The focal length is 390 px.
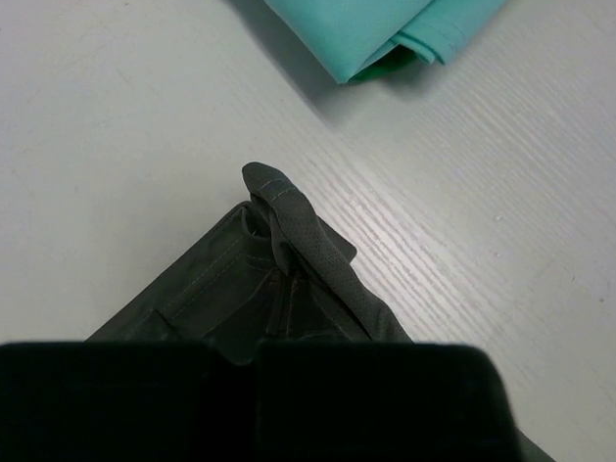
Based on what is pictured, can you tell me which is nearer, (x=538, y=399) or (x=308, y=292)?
(x=308, y=292)

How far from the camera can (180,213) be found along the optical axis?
0.694 feet

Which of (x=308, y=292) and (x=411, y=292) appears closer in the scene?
(x=308, y=292)

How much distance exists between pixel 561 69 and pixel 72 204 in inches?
11.21

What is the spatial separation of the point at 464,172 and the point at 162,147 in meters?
0.169

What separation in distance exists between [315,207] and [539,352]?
5.51 inches

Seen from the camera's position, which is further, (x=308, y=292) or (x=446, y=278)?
(x=446, y=278)

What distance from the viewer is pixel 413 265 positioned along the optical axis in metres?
0.206

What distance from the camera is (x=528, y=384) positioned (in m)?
0.199

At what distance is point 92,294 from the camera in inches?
8.19

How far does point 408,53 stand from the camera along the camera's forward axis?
207mm

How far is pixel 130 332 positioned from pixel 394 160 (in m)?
0.170

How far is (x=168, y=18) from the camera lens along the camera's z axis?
22.4 centimetres

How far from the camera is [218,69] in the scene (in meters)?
0.220

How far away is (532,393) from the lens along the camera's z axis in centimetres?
19.8

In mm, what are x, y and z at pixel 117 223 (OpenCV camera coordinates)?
(-107, -4, 212)

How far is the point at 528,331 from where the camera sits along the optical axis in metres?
0.201

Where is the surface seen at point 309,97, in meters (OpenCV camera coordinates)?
(0.001, -0.075, 0.217)

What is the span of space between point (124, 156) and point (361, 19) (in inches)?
5.72

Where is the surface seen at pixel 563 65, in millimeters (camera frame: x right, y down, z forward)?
(143, -93, 216)

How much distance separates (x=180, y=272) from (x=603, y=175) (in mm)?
235
